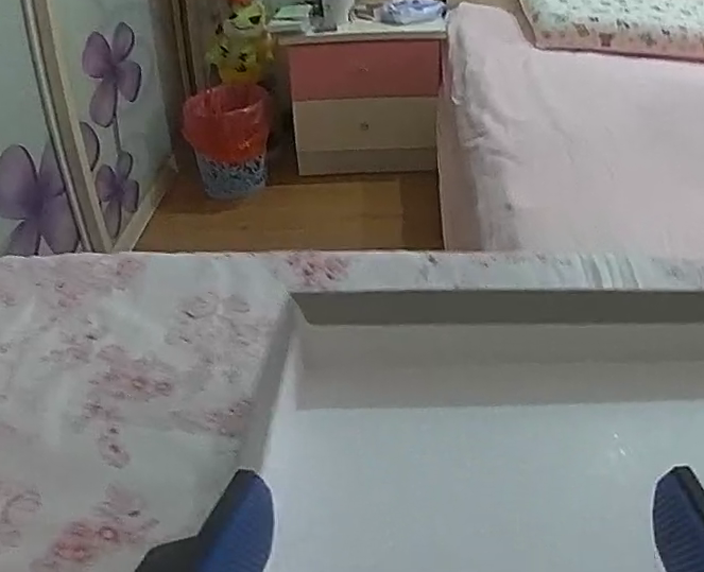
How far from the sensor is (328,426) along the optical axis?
227 mm

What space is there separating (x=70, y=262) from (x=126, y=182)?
1.511m

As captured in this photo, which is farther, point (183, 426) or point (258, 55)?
point (258, 55)

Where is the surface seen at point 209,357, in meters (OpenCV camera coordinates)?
(-0.059, 0.029, 0.266)

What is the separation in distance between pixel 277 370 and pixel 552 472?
9.7 cm

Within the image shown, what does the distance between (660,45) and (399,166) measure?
33.05 inches

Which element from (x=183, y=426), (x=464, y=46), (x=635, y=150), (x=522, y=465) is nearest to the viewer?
(x=522, y=465)

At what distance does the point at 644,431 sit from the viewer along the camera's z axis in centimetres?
21.0

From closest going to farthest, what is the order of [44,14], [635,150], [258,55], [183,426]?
[183,426] < [635,150] < [44,14] < [258,55]

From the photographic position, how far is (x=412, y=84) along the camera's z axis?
178.7cm

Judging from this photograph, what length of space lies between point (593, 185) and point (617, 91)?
456mm

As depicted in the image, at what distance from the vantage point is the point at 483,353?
9.24 inches

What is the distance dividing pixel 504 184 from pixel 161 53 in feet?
4.500

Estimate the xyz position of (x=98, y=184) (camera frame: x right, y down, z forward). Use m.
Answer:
(-0.650, -0.259, 1.560)

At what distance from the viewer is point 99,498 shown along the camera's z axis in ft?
0.686

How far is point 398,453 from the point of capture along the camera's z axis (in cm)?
21.4

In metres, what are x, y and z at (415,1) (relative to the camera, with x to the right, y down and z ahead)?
(0.168, -0.867, 1.853)

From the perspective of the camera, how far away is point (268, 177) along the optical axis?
198.8 cm

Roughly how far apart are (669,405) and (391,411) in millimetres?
103

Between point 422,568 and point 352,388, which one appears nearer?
point 422,568

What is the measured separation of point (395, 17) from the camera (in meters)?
1.767

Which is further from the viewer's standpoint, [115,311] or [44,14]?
[44,14]

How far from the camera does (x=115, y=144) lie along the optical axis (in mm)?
1648
